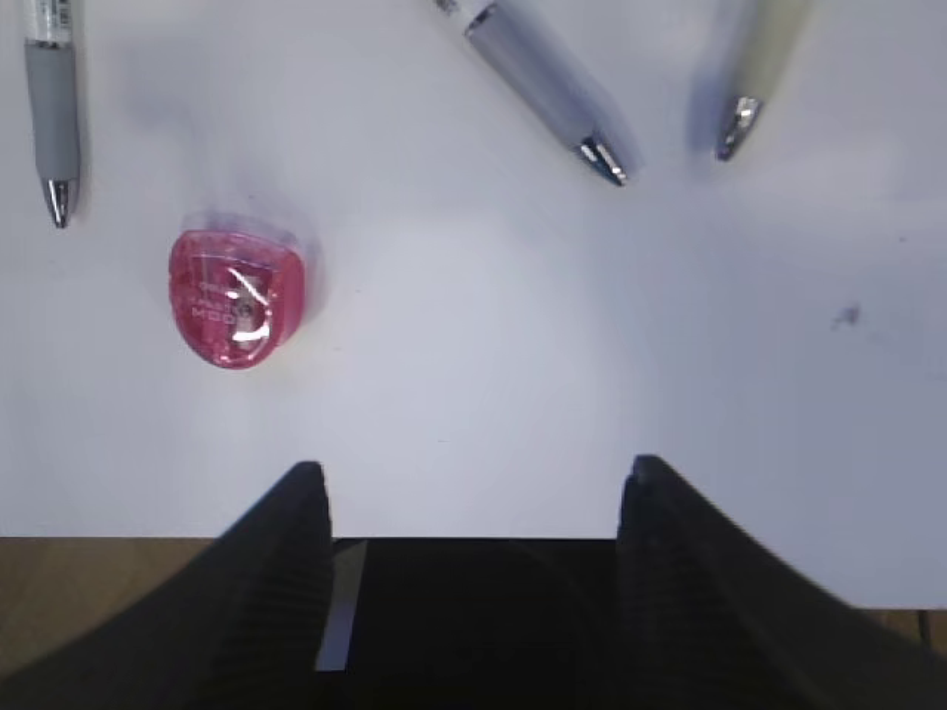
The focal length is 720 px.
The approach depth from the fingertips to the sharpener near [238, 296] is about ten centimetres.
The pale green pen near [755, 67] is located thirteen centimetres from the end effector's fingertips.
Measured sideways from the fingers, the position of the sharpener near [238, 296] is seven centimetres to the left.
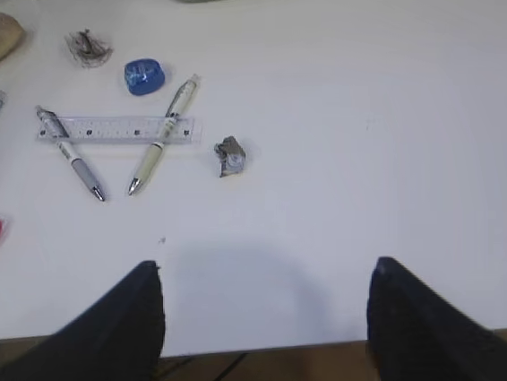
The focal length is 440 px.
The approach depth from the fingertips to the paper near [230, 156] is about twenty-six centimetres.
